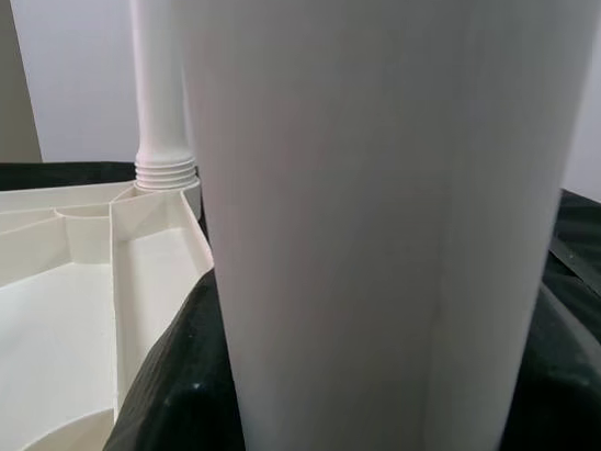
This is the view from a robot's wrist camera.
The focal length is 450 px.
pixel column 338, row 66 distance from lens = 5 centimetres
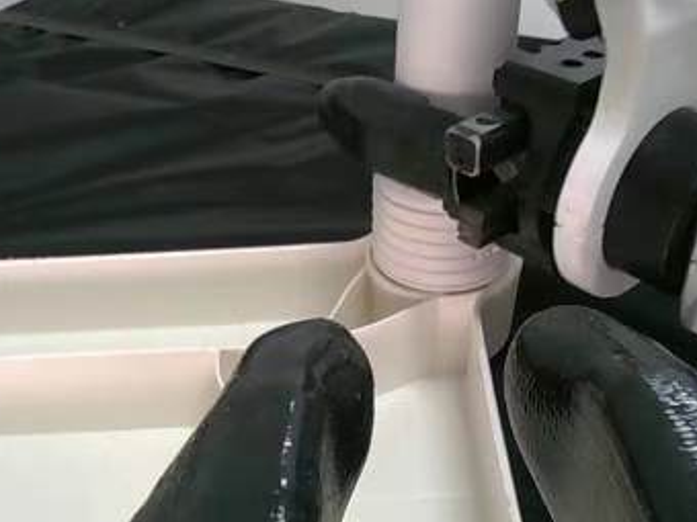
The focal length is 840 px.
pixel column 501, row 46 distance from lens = 23 centimetres
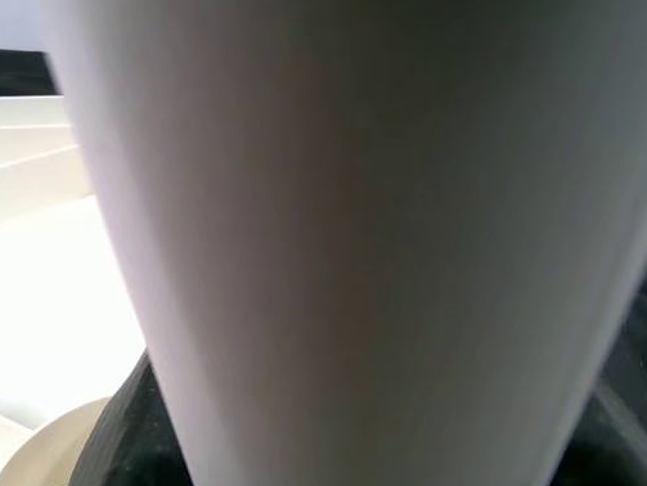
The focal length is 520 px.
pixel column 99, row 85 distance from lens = 5 centimetres
